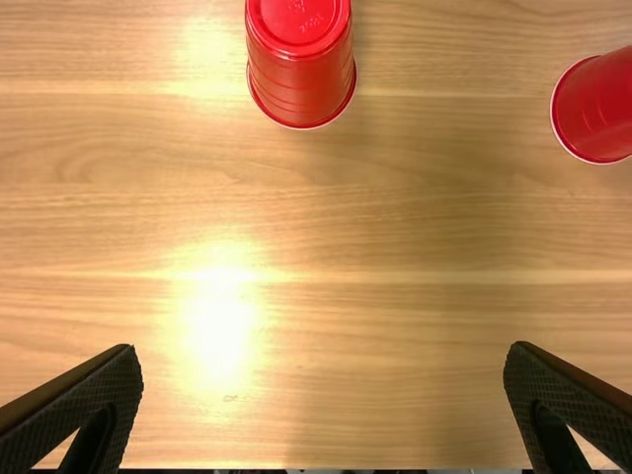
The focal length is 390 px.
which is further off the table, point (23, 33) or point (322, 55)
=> point (322, 55)
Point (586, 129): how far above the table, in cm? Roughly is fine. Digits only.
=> 3
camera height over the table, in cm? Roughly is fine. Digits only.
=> 34
